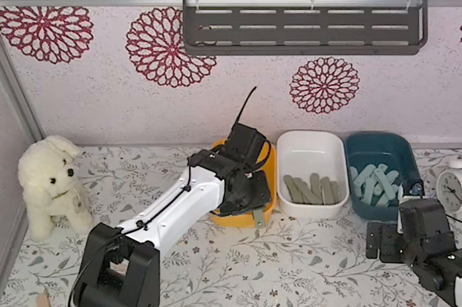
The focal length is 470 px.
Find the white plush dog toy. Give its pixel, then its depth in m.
(53, 197), 0.966 m
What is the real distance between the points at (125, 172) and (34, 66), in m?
0.32
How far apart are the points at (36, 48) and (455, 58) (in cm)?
95.3
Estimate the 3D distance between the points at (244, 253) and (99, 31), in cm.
58.0
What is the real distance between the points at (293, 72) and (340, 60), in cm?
11.2
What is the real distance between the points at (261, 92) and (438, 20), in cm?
42.1
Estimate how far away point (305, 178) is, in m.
1.17
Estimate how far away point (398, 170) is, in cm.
118.0
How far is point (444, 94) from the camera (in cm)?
116.2
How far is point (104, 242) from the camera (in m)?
0.56
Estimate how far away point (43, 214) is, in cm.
101.8
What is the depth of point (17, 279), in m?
1.00
